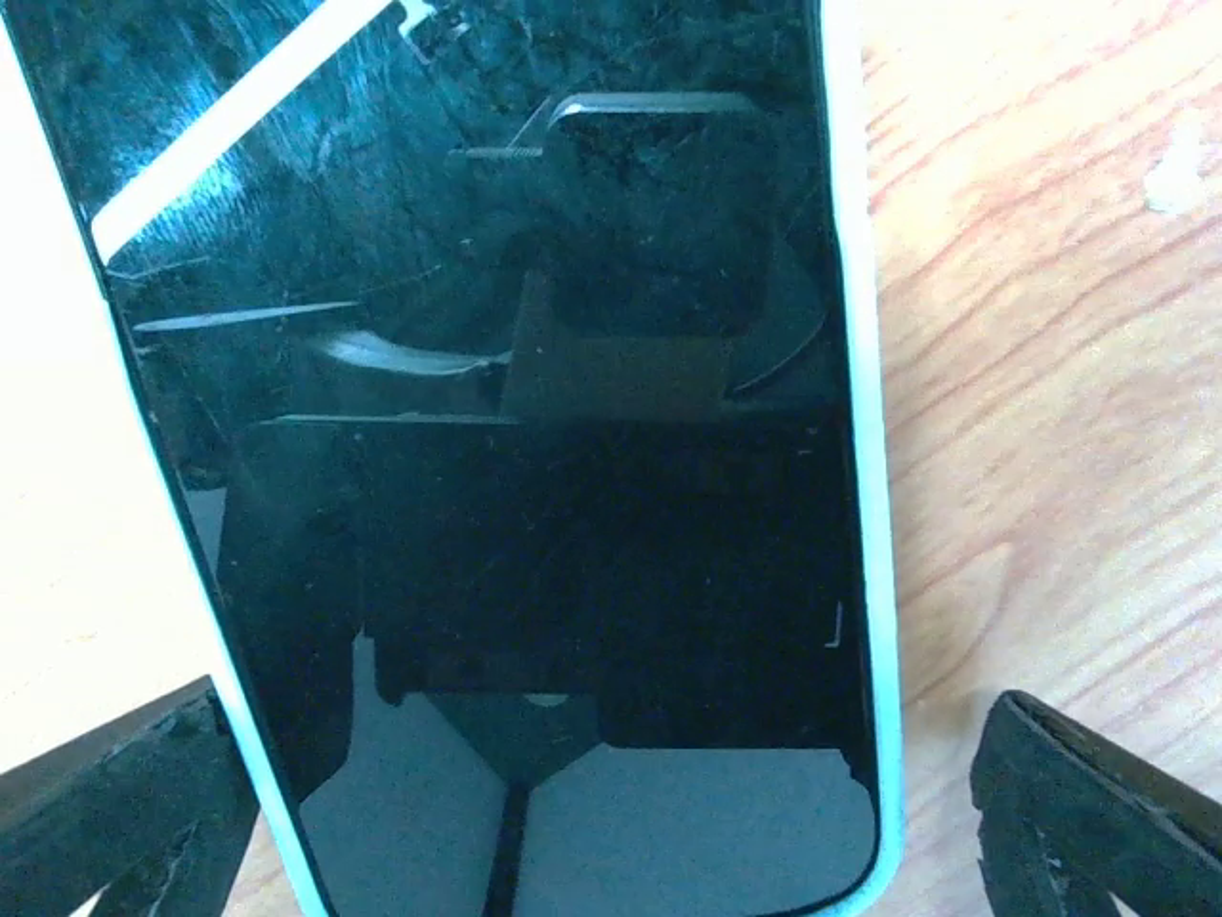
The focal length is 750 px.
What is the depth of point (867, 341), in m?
0.075
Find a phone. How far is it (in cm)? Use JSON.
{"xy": [489, 291], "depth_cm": 7.4}
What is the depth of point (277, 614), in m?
0.082
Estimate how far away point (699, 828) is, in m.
0.089
